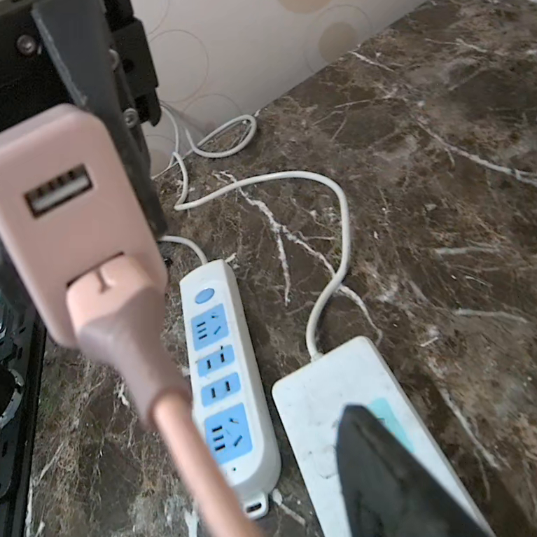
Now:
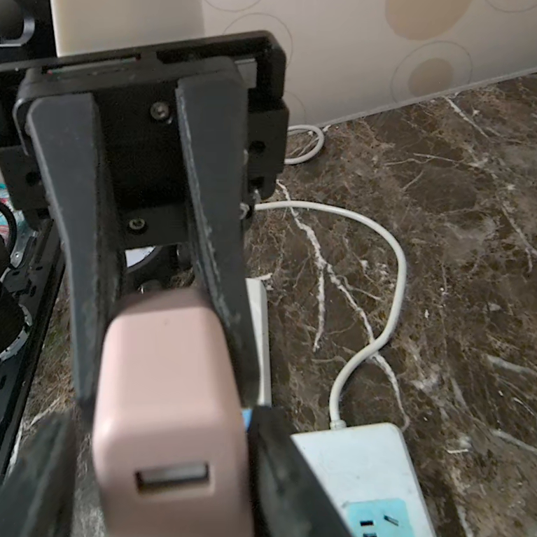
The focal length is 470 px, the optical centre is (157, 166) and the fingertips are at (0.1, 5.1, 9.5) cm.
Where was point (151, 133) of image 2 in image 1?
[23, 70]
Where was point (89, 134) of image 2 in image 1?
out of view
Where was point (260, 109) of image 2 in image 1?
[117, 27]
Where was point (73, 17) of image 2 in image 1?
out of view
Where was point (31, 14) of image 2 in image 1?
out of view
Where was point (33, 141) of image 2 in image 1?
out of view
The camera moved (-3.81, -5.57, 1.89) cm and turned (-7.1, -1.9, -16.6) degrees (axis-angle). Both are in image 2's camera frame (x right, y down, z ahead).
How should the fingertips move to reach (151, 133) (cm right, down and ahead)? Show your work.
Match in image 1: (23, 70)
Lens distortion: small
With the camera's turn undone = (23, 70) rotated by (7.1, 1.9, 16.6) degrees = (77, -24)
Shift in y = -24 - 133 = -157 px
Pixels from centre = -24 - 166 = -190 px
Depth = (focal length × move down - pixels from centre × move ahead) / shift = (470 × (-5.57) - (-190) × 1.89) / (-157) = (-2617.9 - (-359.1)) / (-157) = -2258.8 / (-157) = 14.4 cm
Right of the camera = (x - centre x) × depth / focal length = (151 - 157) × 14.4 / 470 = -0.2 cm
Down from the camera = (y - centre y) × depth / focal length = (133 - 166) × 14.4 / 470 = -1.0 cm
From the fingertips = (right, down, depth) - fingertips = (-0.2, -1.0, 14.4) - (0.1, 5.1, 9.5) = (-0.3, -6.1, 4.9) cm
Between the fingers? no
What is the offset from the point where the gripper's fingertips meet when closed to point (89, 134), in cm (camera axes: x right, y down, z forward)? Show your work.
Match in image 1: out of view, so can't triangulate
Depth ≈ 13.0 cm
Right of the camera = (x - centre x) × depth / focal length = (89 - 157) × 13.0 / 470 = -1.9 cm
Down from the camera = (y - centre y) × depth / focal length = (134 - 166) × 13.0 / 470 = -0.9 cm
From the fingertips = (right, down, depth) - fingertips = (-1.9, -0.9, 13.0) - (0.1, 5.1, 9.5) = (-2.0, -6.0, 3.5) cm
Between the fingers? no
